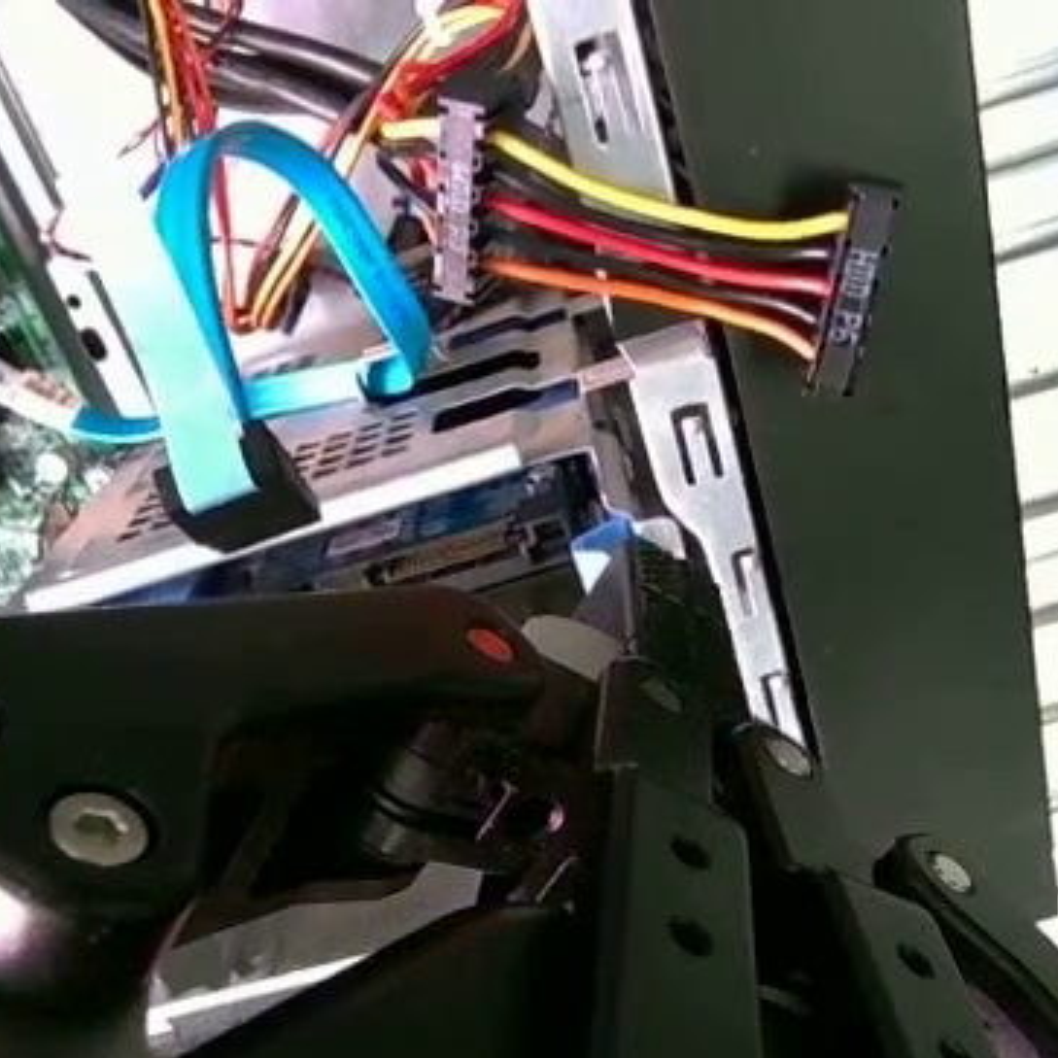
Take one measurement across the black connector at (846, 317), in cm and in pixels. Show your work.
Physical size ≈ 2.3 cm
Edges: (829, 393), (877, 185)
Size in the image = √((877 − 829)² + (393 − 185)²) = 213 px
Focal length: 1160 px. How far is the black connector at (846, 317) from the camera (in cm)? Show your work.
Depth = focal length × physical size / size in the image = 1160 × 2.3 / 213 = 12.5 cm
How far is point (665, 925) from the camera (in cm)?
8.4
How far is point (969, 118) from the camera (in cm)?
13.6
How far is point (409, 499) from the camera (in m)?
0.187
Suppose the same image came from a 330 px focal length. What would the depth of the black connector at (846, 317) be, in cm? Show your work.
Depth = focal length × physical size / size in the image = 330 × 2.3 / 213 = 3.6 cm
